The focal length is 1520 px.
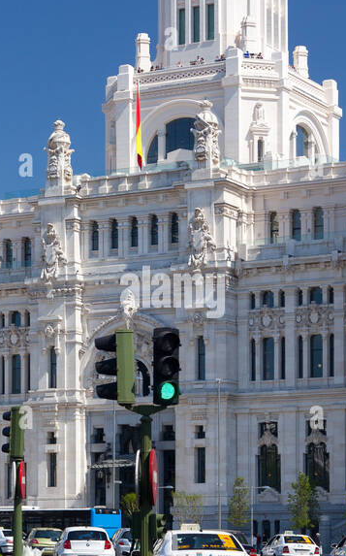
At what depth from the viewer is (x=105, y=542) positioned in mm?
53239

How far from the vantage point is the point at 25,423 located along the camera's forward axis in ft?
91.3

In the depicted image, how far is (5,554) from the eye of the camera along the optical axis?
47819 millimetres

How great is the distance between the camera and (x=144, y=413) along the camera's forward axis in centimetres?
2009

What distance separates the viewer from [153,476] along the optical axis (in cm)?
1999

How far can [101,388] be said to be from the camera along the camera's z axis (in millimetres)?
19802

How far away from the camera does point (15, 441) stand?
86.8ft

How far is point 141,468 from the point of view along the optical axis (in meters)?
19.8

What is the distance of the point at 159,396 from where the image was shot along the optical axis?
19.3 meters
